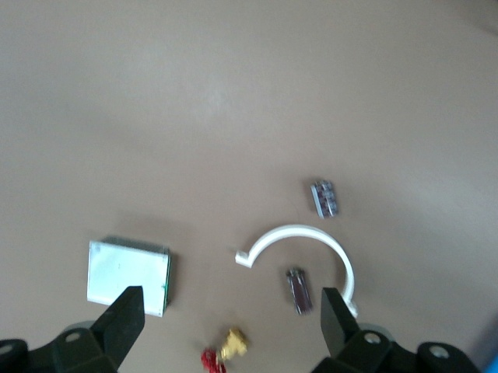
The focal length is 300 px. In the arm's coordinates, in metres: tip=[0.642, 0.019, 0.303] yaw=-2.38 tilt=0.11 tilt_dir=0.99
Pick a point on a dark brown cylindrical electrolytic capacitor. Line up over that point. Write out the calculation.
Dark brown cylindrical electrolytic capacitor: at (296, 280)
Going straight down, the gripper lands at: (266, 207)
Offset right in the image ≈ 0.046 m
Offset up in the image ≈ -0.106 m
Image right, in the arm's axes = (cos(yaw), sin(yaw)) = (cos(-2.38), sin(-2.38)) = (-0.724, -0.690)
Image up, in the arm's axes = (-sin(yaw), cos(yaw)) = (0.690, -0.724)
Move = offset right × image right + offset up × image up = 0.046 × (-0.724, -0.690) + (-0.106) × (0.690, -0.724) = (-0.106, 0.045) m
Target = tip + move = (0.642, 0.019) + (-0.106, 0.045) = (0.536, 0.064) m
Distance to move = √((-0.106)² + 0.045²) = 0.115 m
Lined up already (within 0.02 m)? 0.115 ≥ 0.02, so no
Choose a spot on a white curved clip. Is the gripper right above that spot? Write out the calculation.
White curved clip: at (246, 259)
Going straight down, the gripper lands at: (266, 207)
Offset right in the image ≈ -0.029 m
Offset up in the image ≈ -0.077 m
Image right, in the arm's axes = (cos(yaw), sin(yaw)) = (cos(-2.38), sin(-2.38)) = (-0.724, -0.690)
Image up, in the arm's axes = (-sin(yaw), cos(yaw)) = (0.690, -0.724)
Move = offset right × image right + offset up × image up = -0.029 × (-0.724, -0.690) + (-0.077) × (0.690, -0.724) = (-0.032, 0.076) m
Target = tip + move = (0.642, 0.019) + (-0.032, 0.076) = (0.610, 0.095) m
Distance to move = √((-0.032)² + 0.076²) = 0.082 m
Lined up (within 0.02 m)? 0.082 ≥ 0.02, so no
